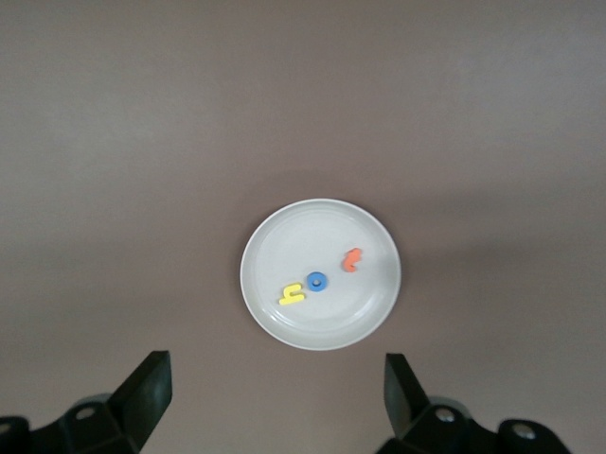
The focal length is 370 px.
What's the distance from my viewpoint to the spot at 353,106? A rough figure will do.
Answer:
About 43 centimeters
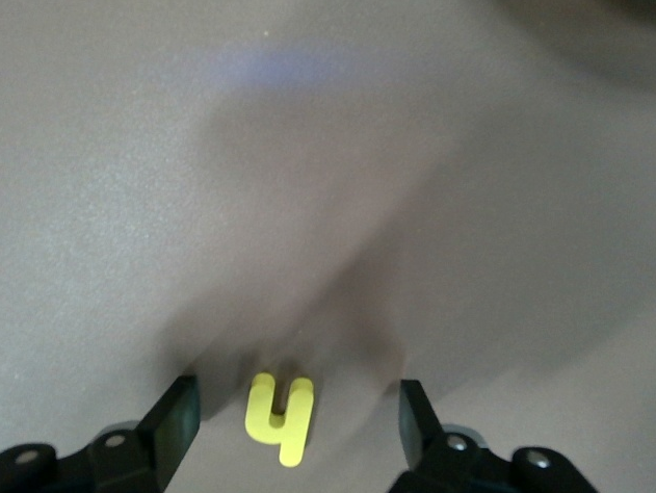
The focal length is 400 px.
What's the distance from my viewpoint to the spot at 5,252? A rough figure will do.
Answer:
About 13 centimeters
